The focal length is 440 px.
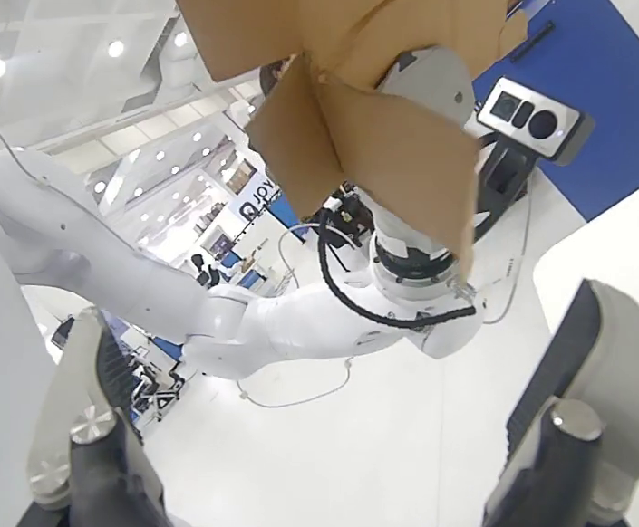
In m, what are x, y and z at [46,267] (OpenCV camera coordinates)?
(-0.290, 0.004, 0.457)

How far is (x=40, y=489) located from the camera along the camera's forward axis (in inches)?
2.94

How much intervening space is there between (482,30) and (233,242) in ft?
16.09

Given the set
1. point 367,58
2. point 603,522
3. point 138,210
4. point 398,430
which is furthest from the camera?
point 138,210

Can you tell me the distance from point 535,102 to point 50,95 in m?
6.54

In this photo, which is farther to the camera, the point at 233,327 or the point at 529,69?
the point at 529,69

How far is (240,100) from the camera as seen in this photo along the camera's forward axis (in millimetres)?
6588

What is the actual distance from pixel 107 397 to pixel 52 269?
1.464ft

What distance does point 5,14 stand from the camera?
4.42 meters

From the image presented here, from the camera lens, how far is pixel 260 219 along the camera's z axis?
5.08 m

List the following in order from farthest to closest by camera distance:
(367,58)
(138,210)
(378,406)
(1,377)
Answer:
1. (138,210)
2. (378,406)
3. (1,377)
4. (367,58)

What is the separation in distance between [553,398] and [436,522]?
1.43m

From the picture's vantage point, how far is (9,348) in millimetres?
305

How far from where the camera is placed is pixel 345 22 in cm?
16.4

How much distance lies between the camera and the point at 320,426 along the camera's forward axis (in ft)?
7.01

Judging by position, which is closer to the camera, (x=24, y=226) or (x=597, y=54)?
(x=24, y=226)

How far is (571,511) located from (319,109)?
0.16 metres

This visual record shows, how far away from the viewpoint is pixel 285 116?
0.17 metres

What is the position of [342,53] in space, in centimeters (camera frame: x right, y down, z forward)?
(1.1, -8.1, 17.1)

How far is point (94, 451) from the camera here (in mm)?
75

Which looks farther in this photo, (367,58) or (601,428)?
(367,58)

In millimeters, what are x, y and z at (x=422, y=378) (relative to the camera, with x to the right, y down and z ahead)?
(475, 499, 1855)

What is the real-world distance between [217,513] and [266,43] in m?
2.52
